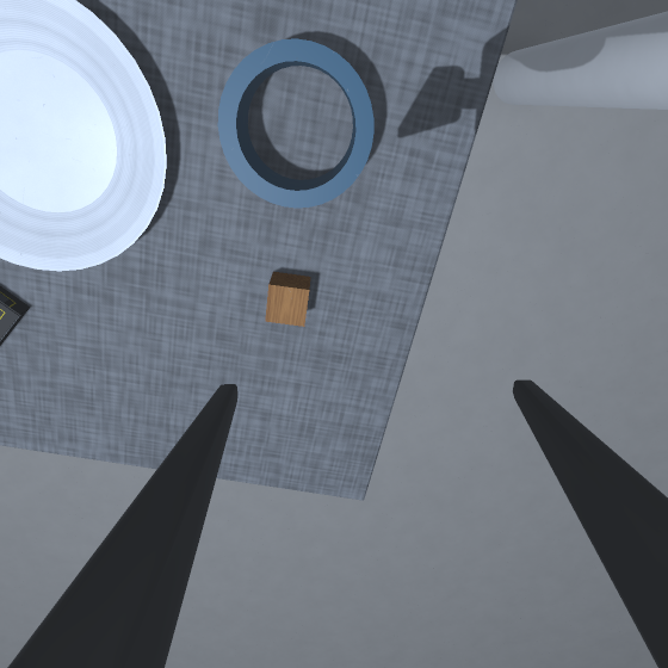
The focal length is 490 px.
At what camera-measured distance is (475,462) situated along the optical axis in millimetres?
1299

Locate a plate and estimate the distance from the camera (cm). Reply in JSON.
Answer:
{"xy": [73, 138], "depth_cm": 35.4}

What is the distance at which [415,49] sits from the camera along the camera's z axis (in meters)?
0.334

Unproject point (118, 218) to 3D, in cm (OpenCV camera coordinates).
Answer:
(-16.2, -8.7, 36.9)

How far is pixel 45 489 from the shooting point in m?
1.333

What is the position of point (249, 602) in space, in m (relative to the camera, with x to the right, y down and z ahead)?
(-0.264, 0.845, 1.538)

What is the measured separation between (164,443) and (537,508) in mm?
1220

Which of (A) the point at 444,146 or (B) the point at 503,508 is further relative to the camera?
(B) the point at 503,508

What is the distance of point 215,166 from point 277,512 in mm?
1187

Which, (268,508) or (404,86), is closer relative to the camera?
(404,86)

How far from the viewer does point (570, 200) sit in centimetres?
100.5

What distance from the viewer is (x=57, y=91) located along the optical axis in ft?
1.117

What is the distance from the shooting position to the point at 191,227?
386mm

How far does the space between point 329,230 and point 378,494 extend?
109.9cm

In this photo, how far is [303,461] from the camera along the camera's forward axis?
0.488 m

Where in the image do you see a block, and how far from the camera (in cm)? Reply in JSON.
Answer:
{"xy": [288, 298], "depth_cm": 37.9}

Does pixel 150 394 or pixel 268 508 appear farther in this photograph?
pixel 268 508

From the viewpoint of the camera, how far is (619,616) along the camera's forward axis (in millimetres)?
1575

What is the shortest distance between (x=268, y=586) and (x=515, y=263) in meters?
1.188
